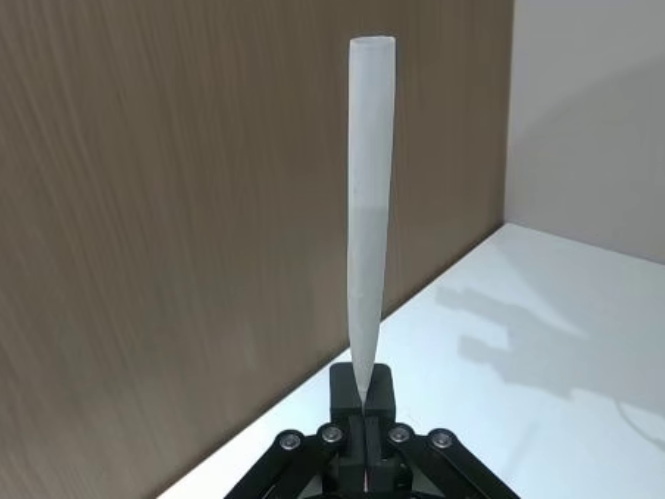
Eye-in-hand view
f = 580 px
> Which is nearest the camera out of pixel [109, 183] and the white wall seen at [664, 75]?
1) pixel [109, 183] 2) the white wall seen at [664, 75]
1) pixel [109, 183]
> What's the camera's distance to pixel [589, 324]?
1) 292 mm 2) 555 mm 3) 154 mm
2) 555 mm
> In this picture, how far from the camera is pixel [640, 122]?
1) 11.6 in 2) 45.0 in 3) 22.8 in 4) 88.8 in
3) 22.8 in
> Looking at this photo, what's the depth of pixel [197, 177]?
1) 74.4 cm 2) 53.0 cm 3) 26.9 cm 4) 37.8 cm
4) 37.8 cm
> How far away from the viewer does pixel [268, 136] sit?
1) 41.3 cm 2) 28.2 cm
1) 41.3 cm
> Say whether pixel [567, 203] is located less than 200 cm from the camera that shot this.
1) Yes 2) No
1) Yes
